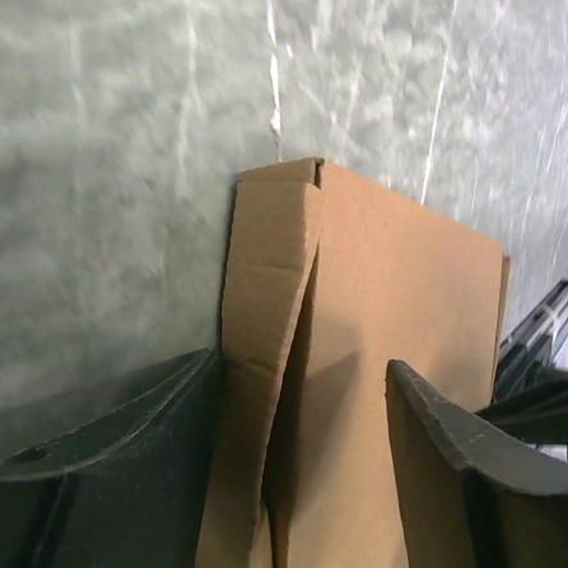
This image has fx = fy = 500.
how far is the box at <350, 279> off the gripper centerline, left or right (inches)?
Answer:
right 0.5
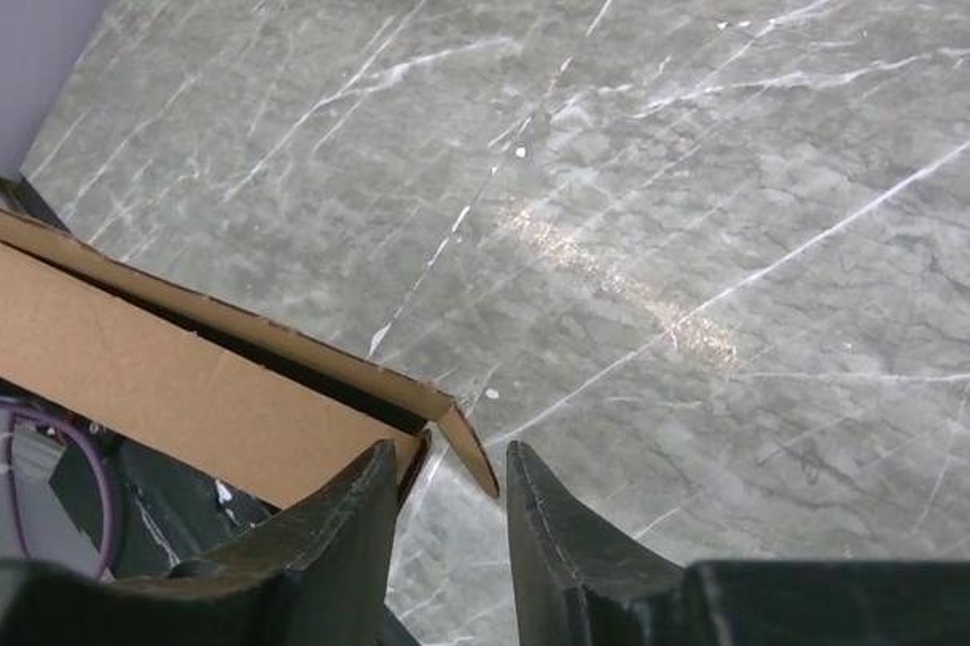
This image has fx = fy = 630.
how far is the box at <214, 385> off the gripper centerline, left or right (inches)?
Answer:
left 2.2
